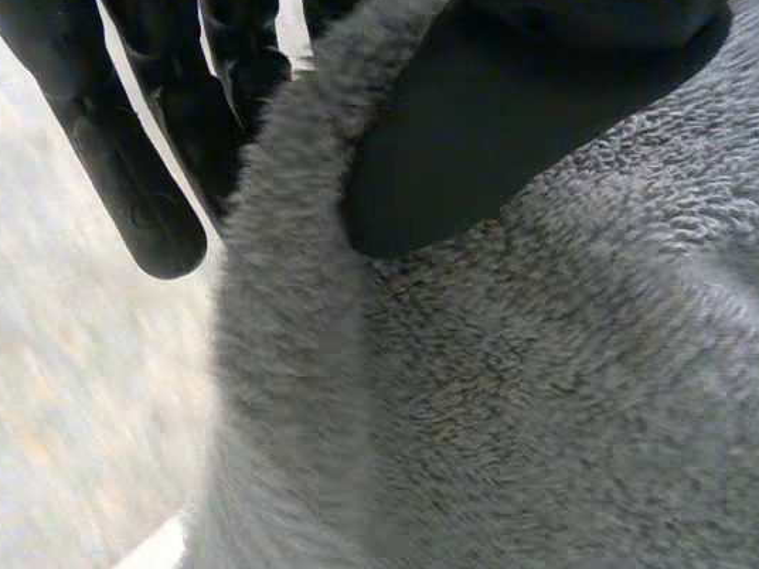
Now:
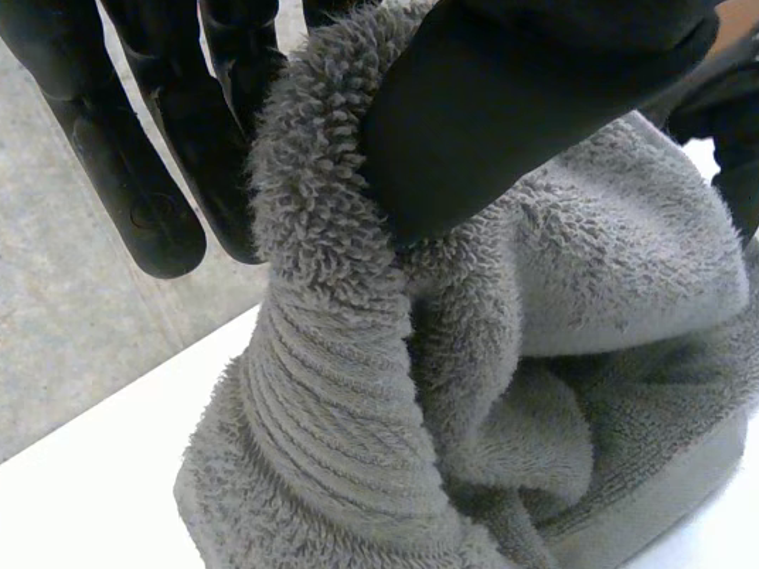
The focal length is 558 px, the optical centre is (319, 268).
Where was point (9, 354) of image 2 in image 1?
[186, 393]
